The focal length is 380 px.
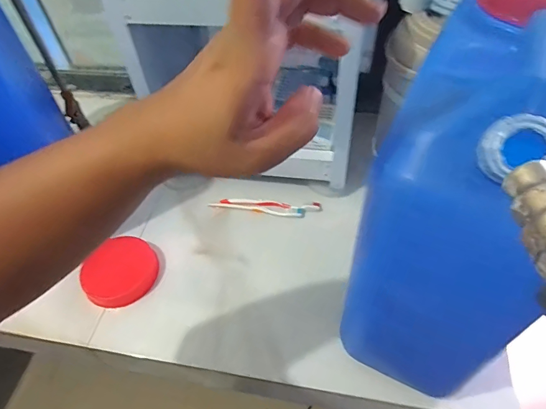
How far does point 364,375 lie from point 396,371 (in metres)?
0.055

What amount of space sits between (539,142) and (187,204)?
0.598m

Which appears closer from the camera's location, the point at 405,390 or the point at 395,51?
the point at 405,390

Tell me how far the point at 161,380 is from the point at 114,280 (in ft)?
3.445

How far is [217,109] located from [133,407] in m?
1.573

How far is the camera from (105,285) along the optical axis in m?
0.606

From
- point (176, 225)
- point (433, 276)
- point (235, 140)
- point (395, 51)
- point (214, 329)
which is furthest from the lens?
point (176, 225)

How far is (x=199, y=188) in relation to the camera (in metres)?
0.734

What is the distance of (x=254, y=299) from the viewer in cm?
58.8

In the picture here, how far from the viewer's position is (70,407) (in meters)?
1.396

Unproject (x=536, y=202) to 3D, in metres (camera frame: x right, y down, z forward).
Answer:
(0.117, -0.001, 0.170)

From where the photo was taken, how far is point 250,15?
0.172 meters

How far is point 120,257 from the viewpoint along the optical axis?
0.627 meters

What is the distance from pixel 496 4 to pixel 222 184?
515 mm

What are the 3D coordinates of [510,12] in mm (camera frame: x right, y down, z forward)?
(203, -164, 326)

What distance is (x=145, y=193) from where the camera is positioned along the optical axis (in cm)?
27.4

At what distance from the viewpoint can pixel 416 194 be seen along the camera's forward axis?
28.8 centimetres

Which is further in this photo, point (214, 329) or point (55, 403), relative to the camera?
point (55, 403)

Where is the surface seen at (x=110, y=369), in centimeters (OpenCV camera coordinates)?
(-62.2, 63.1, 145.8)

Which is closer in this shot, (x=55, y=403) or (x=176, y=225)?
(x=176, y=225)

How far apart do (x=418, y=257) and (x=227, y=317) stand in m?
0.327

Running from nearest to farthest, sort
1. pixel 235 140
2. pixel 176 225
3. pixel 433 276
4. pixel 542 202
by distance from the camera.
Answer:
pixel 542 202, pixel 235 140, pixel 433 276, pixel 176 225

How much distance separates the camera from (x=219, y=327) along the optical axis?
1.853ft
